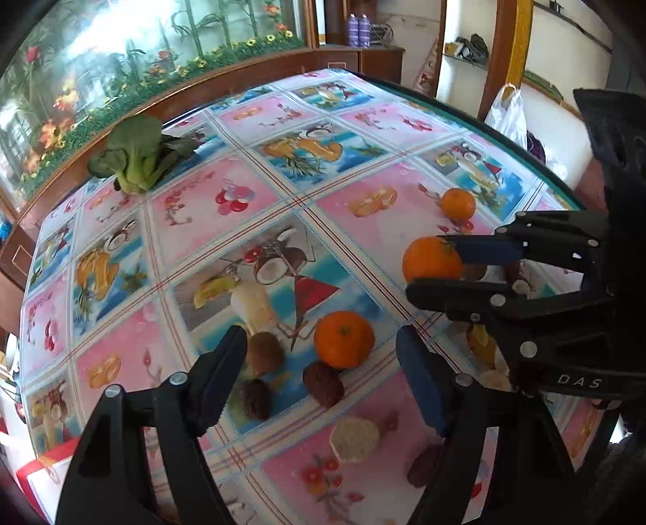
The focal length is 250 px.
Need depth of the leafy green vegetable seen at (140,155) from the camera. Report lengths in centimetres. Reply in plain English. From the viewpoint of this photo, the leafy green vegetable seen at (140,155) is 22.7cm away.
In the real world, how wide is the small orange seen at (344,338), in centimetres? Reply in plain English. A gripper closing on the small orange seen at (344,338) needs an opening of about 3.3cm.
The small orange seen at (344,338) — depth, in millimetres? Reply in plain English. From the viewpoint of this photo, the small orange seen at (344,338) is 123mm away.
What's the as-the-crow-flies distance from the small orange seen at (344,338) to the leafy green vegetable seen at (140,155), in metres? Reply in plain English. The 3D distance between the small orange seen at (344,338) and the leafy green vegetable seen at (140,155) comes to 0.312m.
